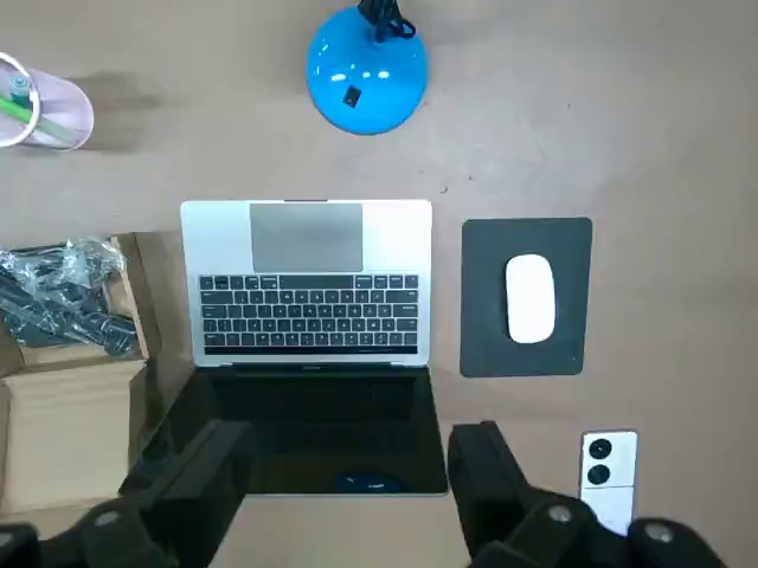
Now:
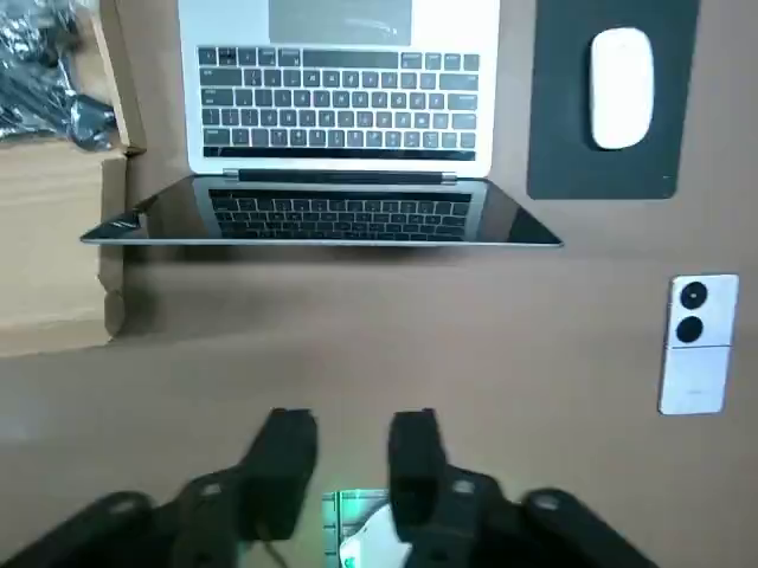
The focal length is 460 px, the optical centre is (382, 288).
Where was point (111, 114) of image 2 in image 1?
[134, 332]
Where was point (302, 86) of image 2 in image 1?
[279, 303]
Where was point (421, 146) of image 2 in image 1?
[373, 343]
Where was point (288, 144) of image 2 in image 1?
[269, 344]
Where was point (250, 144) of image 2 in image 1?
[240, 345]
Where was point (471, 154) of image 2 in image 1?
[414, 348]
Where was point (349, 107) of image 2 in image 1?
[316, 316]
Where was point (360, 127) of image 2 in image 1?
[325, 330]
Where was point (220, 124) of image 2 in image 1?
[217, 331]
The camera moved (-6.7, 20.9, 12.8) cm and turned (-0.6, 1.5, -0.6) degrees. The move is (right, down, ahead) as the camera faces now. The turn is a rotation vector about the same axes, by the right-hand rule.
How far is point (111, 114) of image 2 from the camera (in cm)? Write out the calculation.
Same point in image 1: (134, 332)
Lens distortion: small
Without the rotation = (134, 332) rotated by (0.6, -1.5, 0.6) degrees = (118, 325)
Shift in y = 325 - 114 = 211 px
Pixels from centre = 325 - 288 = 37 px
Depth = (focal length * move down - pixels from centre * move ahead) / shift = (460 * 20.9 - 37 * 12.8) / 211 = (9614 - 473.6) / 211 = 9140.4 / 211 = 43.3 cm
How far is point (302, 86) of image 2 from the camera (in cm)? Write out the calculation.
Same point in image 1: (279, 303)
Lens distortion: small
Without the rotation = (279, 303) rotated by (0.6, -1.5, 0.6) degrees = (266, 297)
Shift in y = 297 - 86 = 211 px
Pixels from centre = 297 - 288 = 9 px
Depth = (focal length * move down - pixels from centre * move ahead) / shift = (460 * 20.9 - 9 * 12.8) / 211 = (9614 - 115.2) / 211 = 9498.8 / 211 = 45.0 cm
